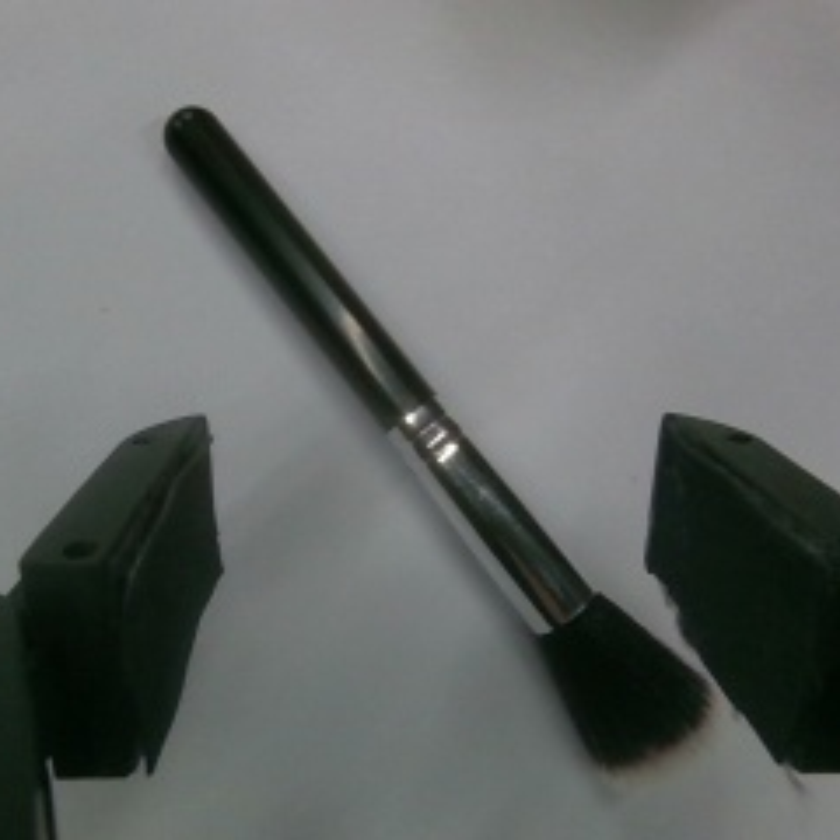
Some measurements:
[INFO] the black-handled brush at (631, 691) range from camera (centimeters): 13.3
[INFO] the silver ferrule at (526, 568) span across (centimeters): 1.1
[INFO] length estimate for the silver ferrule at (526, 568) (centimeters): 4.5
